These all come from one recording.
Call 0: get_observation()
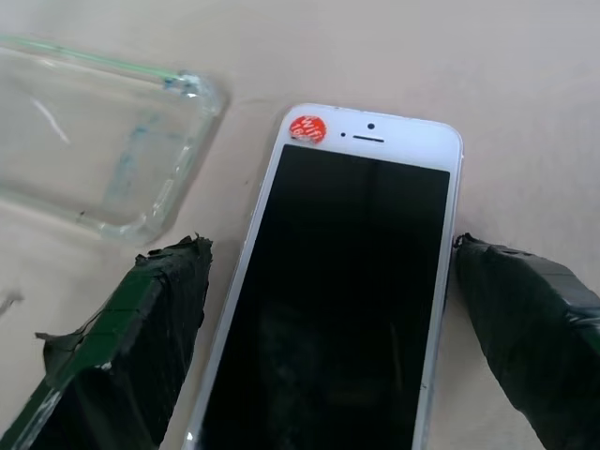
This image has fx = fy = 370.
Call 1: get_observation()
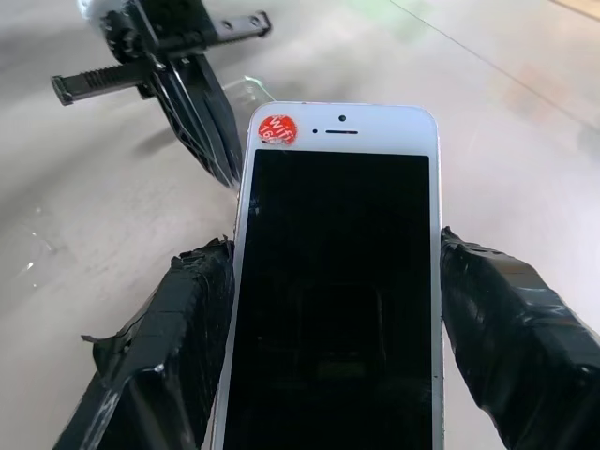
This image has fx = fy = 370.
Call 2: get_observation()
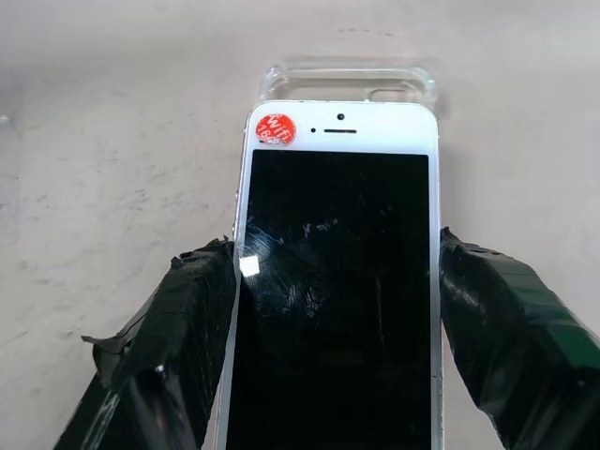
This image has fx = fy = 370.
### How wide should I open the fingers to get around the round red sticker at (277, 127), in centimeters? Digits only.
1.1

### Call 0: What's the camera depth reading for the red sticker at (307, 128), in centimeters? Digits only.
11.7

